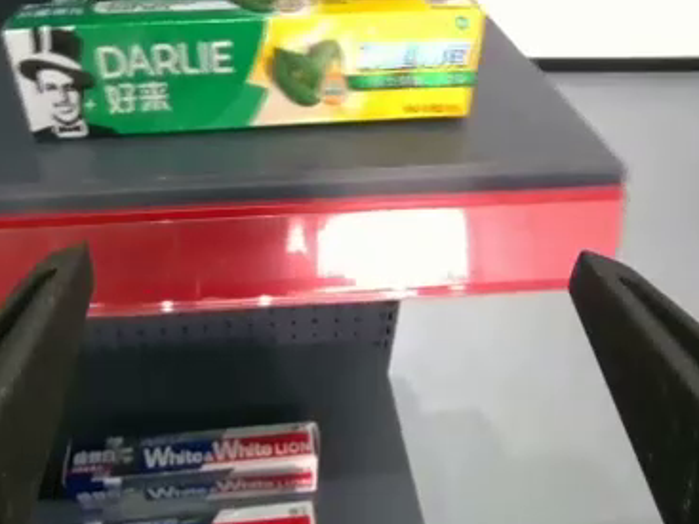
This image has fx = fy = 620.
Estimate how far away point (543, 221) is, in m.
0.248
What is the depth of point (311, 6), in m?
0.250
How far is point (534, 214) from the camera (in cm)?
24.6
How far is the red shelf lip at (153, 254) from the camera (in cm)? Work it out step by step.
Actual size ≈ 4.2 cm
Edges: (151, 207), (156, 312)
Size in the image = √((156 − 151)² + (312 − 207)²) = 105 px
Distance from the camera = focal length × actual size / size in the image = 620 × 4.2 / 105 = 24.8 cm
